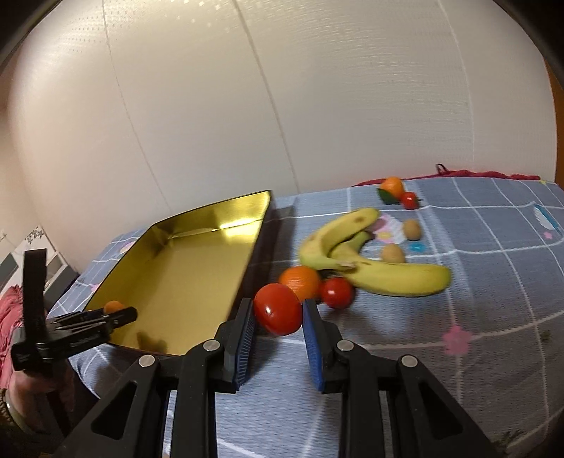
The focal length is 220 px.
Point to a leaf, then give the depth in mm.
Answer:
[387,197], 292 mm

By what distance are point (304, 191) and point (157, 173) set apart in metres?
0.415

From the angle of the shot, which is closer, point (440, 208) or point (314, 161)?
point (440, 208)

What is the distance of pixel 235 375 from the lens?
68 millimetres

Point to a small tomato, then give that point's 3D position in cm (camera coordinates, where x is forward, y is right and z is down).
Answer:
[337, 292], at (18.2, 5.3, 4.1)

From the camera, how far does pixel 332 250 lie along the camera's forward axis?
0.238m

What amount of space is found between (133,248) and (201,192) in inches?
9.49

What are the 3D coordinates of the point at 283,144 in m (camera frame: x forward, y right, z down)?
(0.404, 0.013, -0.204)

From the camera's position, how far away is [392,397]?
0.058 m

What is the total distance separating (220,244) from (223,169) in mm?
215

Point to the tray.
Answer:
(247,261)

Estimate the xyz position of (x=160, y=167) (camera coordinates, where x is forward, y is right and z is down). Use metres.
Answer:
(0.511, -0.325, -0.217)

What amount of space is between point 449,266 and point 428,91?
32.5 centimetres

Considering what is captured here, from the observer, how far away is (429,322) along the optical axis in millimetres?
143

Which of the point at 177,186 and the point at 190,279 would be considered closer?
the point at 190,279

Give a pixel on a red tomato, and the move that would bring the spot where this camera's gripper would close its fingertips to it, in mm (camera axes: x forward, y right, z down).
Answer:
(279, 309), offset (-17, 0, -3)

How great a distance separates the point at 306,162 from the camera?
416 mm

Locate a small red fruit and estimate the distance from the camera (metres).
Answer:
[409, 199], 0.267 metres

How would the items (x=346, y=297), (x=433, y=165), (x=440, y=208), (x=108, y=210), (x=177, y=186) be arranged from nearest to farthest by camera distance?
(x=346, y=297), (x=440, y=208), (x=433, y=165), (x=177, y=186), (x=108, y=210)

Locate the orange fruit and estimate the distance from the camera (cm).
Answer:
(113, 305), 21.2 cm

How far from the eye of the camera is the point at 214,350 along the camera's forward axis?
0.246 ft

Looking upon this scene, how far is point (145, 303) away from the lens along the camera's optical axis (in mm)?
280

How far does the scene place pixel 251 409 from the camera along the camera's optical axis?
0.132 meters
